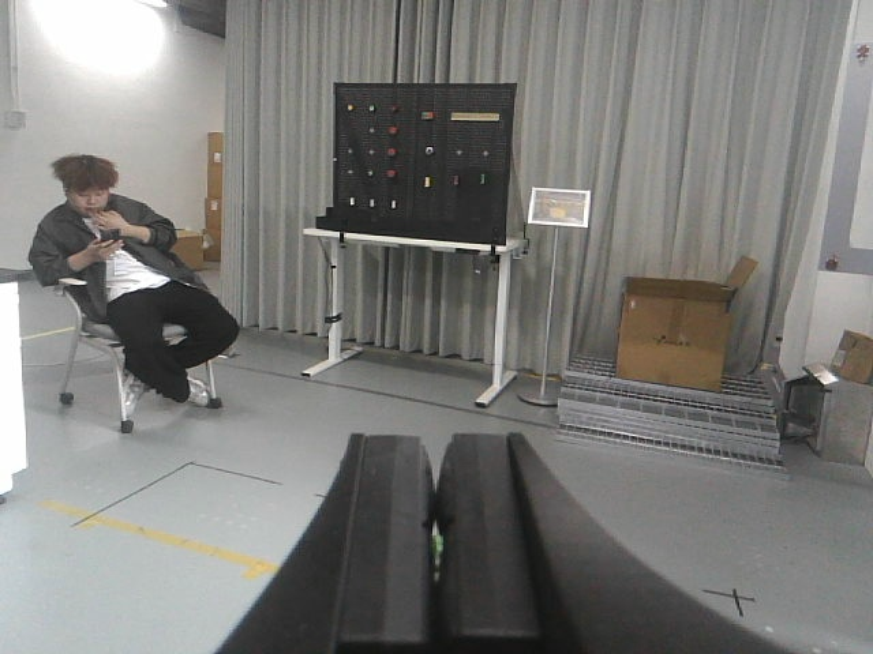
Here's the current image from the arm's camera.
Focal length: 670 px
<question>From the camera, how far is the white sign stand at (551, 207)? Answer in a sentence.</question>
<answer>Looking through the camera, the white sign stand at (551, 207) is about 339.5 cm away.</answer>
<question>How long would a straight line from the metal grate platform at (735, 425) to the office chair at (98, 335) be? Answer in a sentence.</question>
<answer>The real-world distance between the metal grate platform at (735, 425) and the office chair at (98, 335) is approximately 280.5 cm.</answer>
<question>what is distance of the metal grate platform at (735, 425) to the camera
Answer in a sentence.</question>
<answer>Measured from the camera, the metal grate platform at (735, 425) is 301.7 cm away.</answer>
